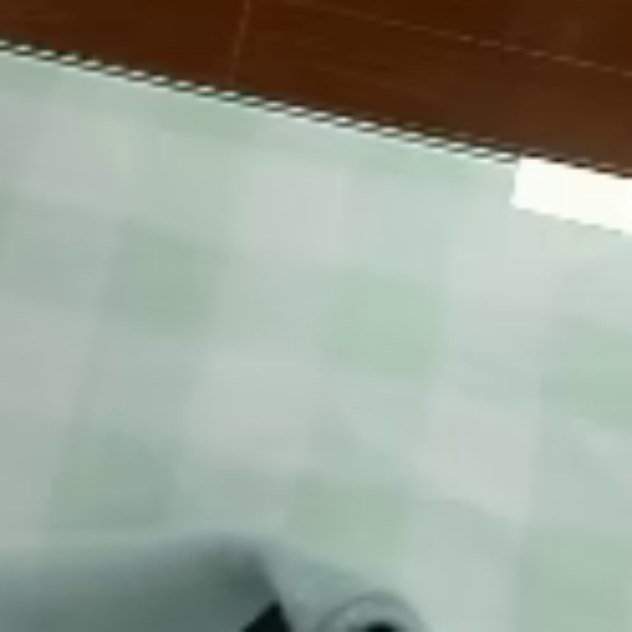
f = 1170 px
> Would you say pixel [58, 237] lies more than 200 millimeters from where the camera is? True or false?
True
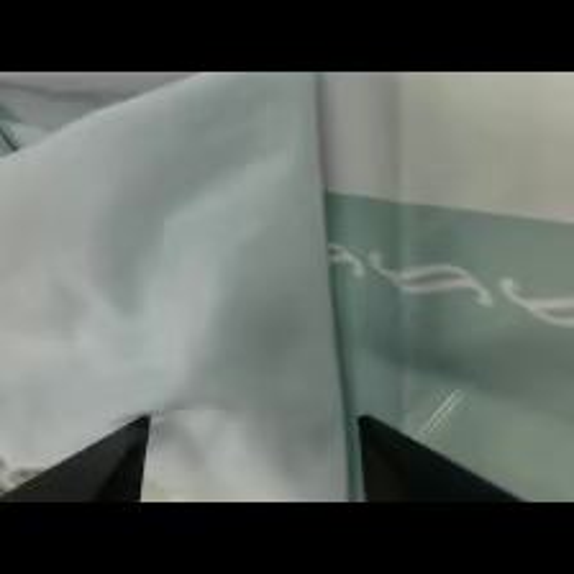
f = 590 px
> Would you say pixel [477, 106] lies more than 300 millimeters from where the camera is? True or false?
False
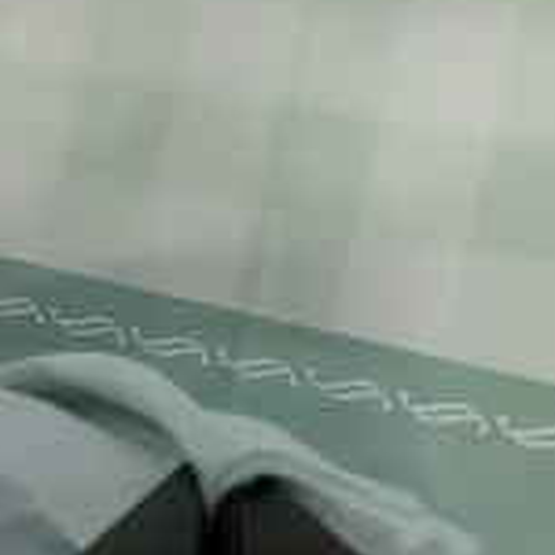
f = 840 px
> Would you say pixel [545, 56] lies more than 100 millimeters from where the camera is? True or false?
True
